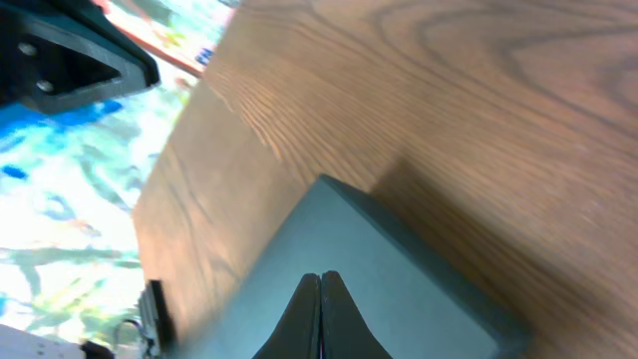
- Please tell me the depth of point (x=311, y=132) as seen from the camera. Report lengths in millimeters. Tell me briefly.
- Roughly 478 millimetres from the viewpoint.
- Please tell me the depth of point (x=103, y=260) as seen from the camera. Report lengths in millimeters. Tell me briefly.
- Roughly 1305 millimetres from the viewpoint.
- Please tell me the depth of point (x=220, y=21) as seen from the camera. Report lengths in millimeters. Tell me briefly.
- Roughly 1045 millimetres from the viewpoint.
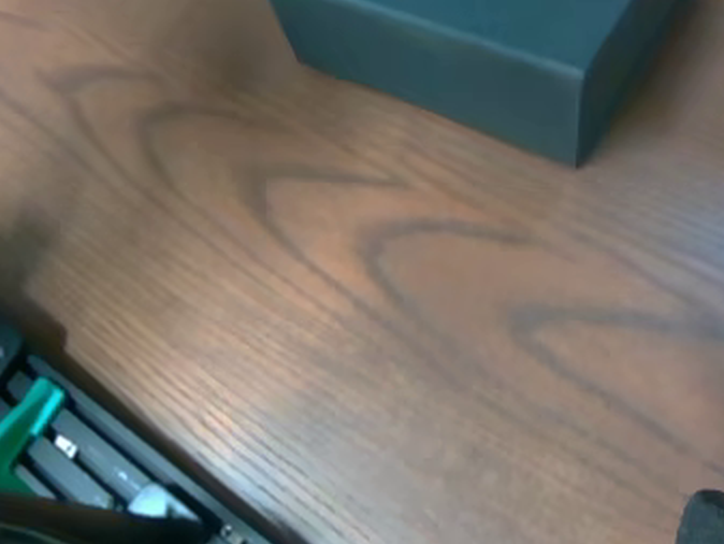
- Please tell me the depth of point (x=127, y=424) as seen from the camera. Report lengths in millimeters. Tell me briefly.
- Roughly 402 millimetres from the viewpoint.
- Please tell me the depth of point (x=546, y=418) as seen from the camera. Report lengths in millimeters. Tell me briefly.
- Roughly 346 millimetres from the viewpoint.
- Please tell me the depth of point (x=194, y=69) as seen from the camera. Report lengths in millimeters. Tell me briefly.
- Roughly 506 millimetres from the viewpoint.
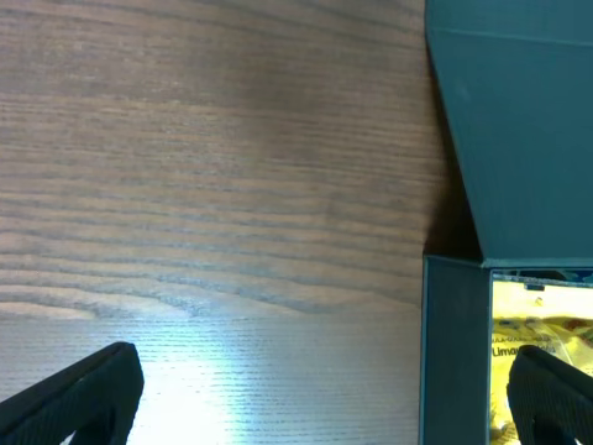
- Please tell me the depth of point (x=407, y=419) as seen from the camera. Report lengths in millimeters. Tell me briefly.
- Roughly 289 millimetres from the viewpoint.
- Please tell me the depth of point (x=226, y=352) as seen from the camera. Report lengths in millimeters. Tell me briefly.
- Roughly 276 millimetres from the viewpoint.
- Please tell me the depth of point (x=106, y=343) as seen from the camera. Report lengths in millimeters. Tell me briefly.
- Roughly 269 millimetres from the viewpoint.
